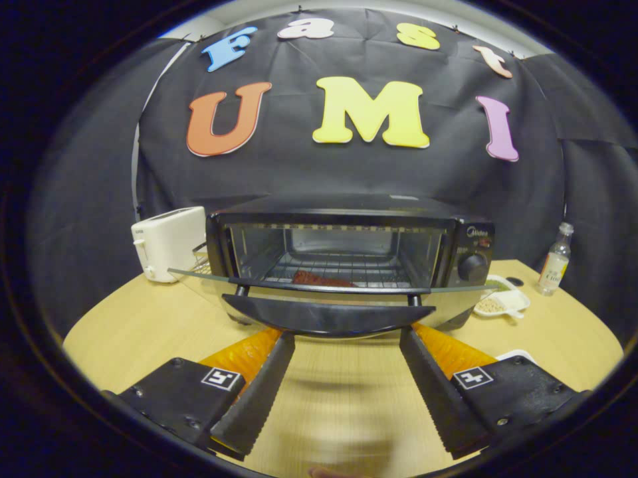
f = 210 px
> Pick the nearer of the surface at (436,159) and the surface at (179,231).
Looks like the surface at (179,231).
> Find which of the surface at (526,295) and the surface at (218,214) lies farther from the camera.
The surface at (526,295) is deeper.
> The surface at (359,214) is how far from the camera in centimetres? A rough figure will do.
Around 20 centimeters.
